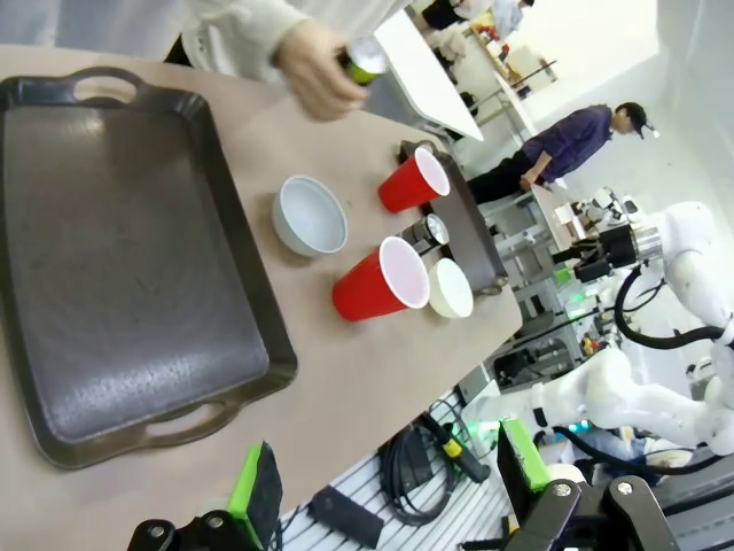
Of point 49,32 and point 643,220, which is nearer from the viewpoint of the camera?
point 643,220

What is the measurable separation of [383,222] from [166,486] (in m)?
0.562

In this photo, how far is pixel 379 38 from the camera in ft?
3.945

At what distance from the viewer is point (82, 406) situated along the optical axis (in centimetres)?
27.4

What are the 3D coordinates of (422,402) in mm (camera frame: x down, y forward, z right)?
(186, 621, 87)

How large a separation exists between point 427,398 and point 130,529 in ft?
1.557

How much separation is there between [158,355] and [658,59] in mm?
4568

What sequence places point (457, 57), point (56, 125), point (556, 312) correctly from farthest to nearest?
point (457, 57) → point (556, 312) → point (56, 125)

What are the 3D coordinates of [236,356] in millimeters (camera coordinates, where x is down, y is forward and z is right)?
(77, 413, -134)

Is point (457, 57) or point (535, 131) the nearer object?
point (535, 131)

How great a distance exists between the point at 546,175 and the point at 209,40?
242.7cm

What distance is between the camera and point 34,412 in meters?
0.234

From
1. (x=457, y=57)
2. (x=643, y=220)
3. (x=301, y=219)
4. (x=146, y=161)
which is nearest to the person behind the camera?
(x=146, y=161)

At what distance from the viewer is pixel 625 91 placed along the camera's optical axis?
342.2 centimetres

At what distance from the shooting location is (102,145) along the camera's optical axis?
36.9 cm

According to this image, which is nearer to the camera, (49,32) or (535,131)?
(49,32)

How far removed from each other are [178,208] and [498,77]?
161.03 inches

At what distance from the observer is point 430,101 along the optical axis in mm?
1285

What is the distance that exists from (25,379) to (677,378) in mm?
2861

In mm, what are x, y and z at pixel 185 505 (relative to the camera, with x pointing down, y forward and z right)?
(197, 306, -159)

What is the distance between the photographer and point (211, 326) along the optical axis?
40.3 centimetres

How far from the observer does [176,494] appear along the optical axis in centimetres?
30.5

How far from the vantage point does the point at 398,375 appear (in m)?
0.605
